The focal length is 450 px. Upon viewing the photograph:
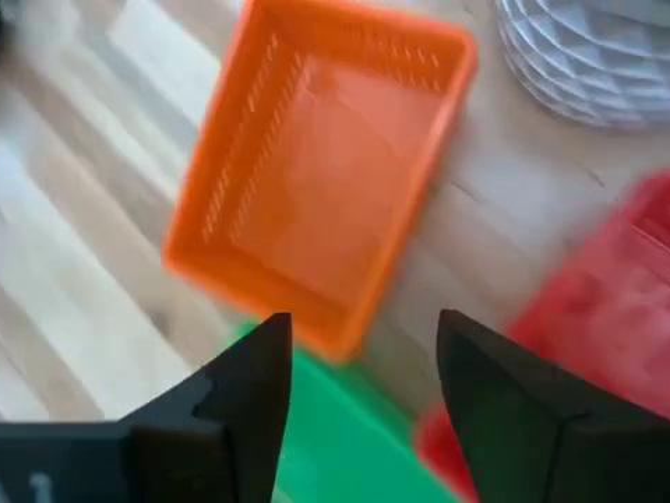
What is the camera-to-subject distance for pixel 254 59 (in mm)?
247

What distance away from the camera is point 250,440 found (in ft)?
0.221

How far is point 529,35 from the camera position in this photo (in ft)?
0.608

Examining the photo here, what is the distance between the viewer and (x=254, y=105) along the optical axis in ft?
0.858

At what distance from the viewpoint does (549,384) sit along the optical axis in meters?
0.070

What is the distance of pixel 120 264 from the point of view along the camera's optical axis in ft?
1.130

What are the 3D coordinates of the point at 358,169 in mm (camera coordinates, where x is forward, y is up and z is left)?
(282, 51, -14)

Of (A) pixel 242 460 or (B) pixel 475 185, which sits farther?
(B) pixel 475 185

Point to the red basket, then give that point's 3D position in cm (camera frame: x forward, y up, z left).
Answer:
(626,308), at (23.8, -2.9, -15.0)

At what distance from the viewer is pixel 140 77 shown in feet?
1.113

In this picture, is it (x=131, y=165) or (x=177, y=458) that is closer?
(x=177, y=458)

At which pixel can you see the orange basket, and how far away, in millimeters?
(317,166), 291 millimeters

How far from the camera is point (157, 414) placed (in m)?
0.059

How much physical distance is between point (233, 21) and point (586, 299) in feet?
0.938

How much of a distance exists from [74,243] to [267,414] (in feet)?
1.141

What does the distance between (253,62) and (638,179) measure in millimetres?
214

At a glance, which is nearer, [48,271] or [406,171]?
[406,171]

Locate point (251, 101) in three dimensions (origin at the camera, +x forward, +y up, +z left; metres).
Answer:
(0.258, 0.086, 0.048)

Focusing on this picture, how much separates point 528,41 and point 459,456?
7.12 inches
